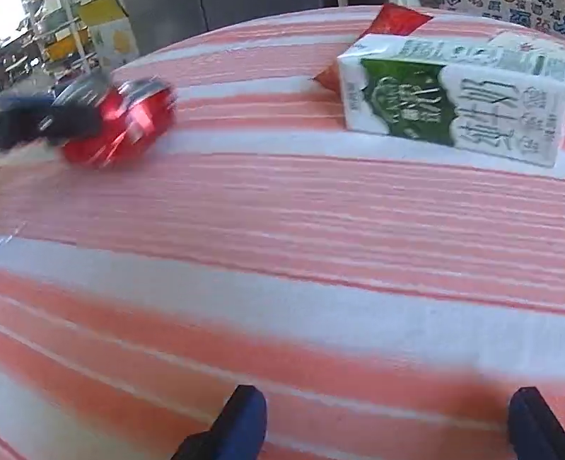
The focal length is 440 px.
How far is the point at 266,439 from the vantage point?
11.3 centimetres

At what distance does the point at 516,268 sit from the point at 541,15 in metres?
0.671

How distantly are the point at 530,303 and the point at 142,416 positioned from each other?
0.134m

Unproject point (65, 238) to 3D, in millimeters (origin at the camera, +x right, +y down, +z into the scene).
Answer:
(-124, 2, 225)

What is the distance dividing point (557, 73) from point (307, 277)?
0.458 feet

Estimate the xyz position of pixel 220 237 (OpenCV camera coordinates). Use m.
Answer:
(-0.027, 0.003, 0.186)

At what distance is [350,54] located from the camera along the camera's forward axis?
20.1cm

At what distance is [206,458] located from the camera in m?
0.082

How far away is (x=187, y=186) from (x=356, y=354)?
0.448 ft

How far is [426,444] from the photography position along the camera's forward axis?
0.325 feet

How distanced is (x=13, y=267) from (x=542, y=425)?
0.869ft

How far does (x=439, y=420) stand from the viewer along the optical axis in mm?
103

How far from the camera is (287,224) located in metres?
0.180

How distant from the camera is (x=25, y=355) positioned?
0.545 ft

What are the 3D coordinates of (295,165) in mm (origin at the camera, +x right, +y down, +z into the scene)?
(6, -32, 212)

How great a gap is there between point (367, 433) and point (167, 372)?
0.235ft

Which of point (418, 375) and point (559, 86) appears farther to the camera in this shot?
point (559, 86)

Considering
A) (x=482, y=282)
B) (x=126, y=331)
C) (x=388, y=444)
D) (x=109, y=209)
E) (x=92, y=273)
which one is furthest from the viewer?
(x=109, y=209)

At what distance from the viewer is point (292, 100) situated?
27.1 centimetres

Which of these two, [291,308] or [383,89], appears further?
[383,89]

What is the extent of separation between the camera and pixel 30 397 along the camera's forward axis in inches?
5.82

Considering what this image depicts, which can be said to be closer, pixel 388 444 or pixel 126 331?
pixel 388 444

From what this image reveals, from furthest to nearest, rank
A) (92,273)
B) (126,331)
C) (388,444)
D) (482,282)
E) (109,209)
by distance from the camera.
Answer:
(109,209) > (92,273) > (126,331) > (482,282) > (388,444)
